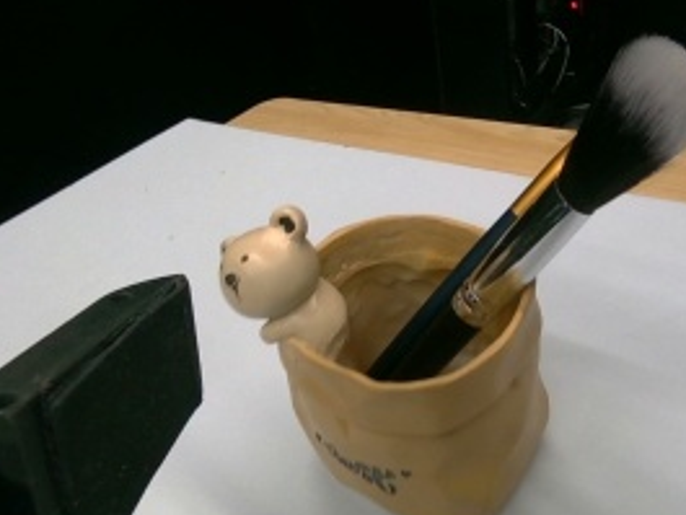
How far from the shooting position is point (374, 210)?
34.2 cm

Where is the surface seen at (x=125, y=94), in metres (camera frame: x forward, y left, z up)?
(1.175, 0.419, 0.319)

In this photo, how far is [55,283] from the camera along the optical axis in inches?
14.59

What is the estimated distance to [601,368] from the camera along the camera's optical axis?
20.6 cm

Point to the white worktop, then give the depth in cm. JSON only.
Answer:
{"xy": [679, 405], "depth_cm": 18.4}

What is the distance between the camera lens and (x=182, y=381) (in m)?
0.085

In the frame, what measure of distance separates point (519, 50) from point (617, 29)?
0.935ft

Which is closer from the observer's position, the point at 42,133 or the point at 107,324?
the point at 107,324

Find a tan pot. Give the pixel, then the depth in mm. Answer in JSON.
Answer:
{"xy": [431, 417], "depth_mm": 134}

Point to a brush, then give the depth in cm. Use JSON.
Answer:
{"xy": [547, 223], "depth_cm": 12.9}

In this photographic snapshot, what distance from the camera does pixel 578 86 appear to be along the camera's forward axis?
5.649 ft

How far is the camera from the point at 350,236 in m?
0.185

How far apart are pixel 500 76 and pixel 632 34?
41.5cm

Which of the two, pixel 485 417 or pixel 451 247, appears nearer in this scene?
pixel 485 417

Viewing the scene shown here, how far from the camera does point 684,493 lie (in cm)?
16.1

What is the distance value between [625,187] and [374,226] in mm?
86

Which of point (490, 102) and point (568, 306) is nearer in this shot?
point (568, 306)

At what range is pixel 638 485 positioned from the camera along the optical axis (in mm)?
167

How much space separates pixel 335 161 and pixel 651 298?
24.2 cm

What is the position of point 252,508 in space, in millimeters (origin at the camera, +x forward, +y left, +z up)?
(204, 32, -90)
